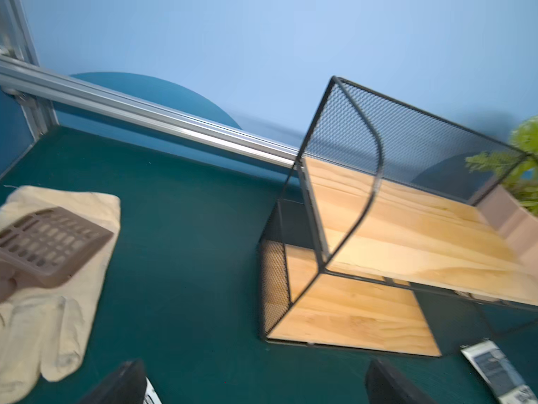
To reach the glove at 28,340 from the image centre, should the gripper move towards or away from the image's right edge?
away from

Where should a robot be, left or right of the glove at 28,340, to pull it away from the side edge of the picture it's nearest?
right

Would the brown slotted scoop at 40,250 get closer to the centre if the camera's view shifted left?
yes

